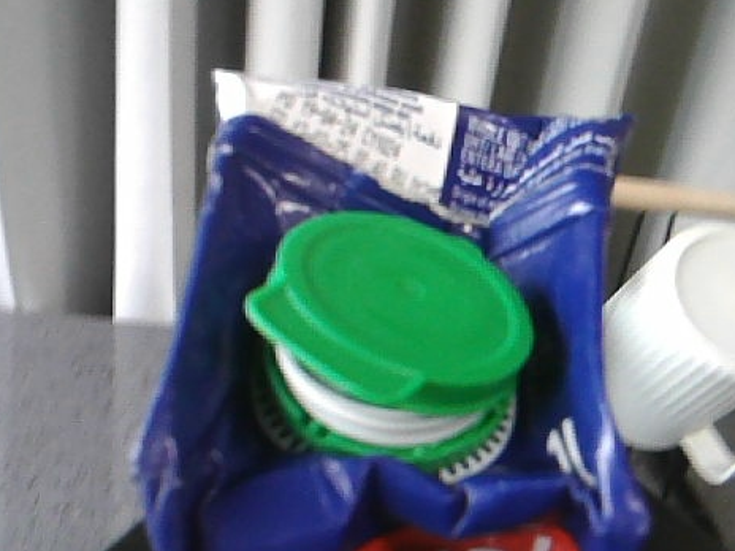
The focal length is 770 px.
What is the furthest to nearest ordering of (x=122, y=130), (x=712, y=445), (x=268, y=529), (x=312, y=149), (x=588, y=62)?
(x=122, y=130)
(x=588, y=62)
(x=712, y=445)
(x=312, y=149)
(x=268, y=529)

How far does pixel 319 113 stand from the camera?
0.317 feet

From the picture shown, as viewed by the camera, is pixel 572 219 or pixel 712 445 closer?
pixel 572 219

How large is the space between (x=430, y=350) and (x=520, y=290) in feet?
0.066

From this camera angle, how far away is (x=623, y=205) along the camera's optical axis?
0.383m

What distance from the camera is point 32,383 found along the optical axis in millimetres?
487

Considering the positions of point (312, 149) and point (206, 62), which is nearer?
point (312, 149)

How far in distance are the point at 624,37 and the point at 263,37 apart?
0.727ft

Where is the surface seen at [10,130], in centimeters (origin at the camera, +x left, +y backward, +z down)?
(22.9, -52.0, -9.3)

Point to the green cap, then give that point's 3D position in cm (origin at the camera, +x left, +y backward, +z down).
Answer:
[388,307], at (-0.2, -7.9, 0.3)

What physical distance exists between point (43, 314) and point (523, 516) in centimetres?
55.2

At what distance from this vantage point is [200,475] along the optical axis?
0.071 metres

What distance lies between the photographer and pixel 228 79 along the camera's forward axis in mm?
96

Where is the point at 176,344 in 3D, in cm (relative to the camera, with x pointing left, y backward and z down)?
(1.8, -7.3, 0.6)

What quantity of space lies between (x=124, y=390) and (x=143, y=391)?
0.011 metres

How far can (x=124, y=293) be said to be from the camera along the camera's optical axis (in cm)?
56.6

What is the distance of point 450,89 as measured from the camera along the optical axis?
49.6cm

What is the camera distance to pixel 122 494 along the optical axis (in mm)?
402
